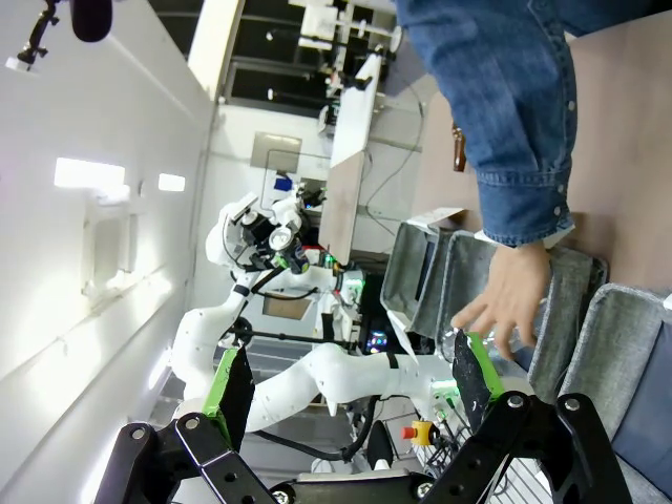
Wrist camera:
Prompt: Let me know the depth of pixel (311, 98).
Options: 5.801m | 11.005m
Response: 5.801m

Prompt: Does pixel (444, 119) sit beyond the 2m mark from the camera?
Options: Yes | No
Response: No

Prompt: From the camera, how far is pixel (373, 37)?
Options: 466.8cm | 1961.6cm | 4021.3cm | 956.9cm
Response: 466.8cm

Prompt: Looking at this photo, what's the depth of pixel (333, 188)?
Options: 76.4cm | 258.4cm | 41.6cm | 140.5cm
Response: 258.4cm

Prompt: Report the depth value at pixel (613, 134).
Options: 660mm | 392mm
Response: 392mm

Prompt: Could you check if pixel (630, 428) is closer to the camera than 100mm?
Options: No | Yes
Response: No

